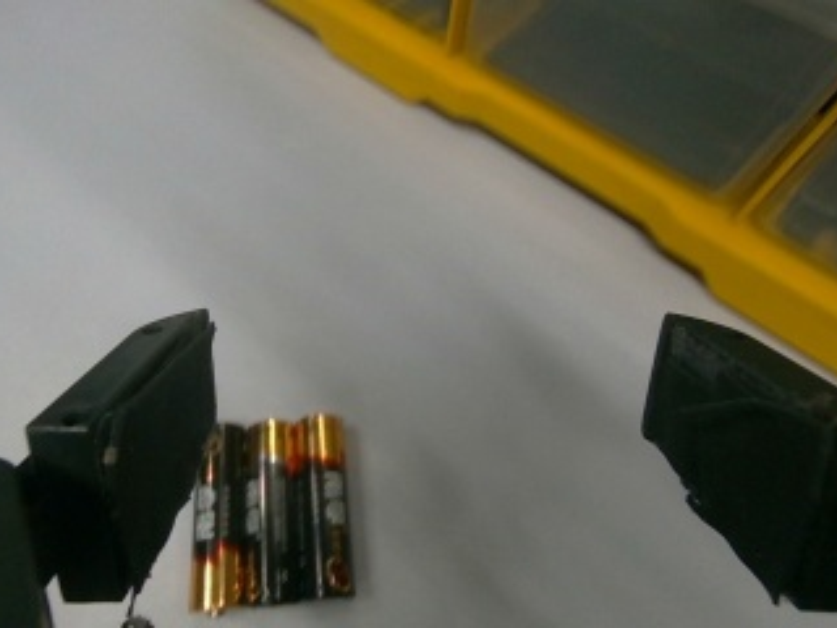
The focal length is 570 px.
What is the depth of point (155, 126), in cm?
23.9
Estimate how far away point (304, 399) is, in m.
0.182
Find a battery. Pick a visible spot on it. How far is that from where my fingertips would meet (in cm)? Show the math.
Where the fingertips would meet: at (418, 346), depth ≈ 11.2 cm
Battery: at (218, 503), depth ≈ 15.4 cm
Forward = object depth - fingertip depth = 15.4 - 11.2 = 4.2 cm
Right of the fingertips ≈ -5.1 cm
Down from the fingertips ≈ 4.5 cm
Straight-line distance = √(forward² + right² + down²) = √(4.2² + (-5.1)² + 4.5²) = 8.0 cm
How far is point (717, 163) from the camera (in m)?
0.181
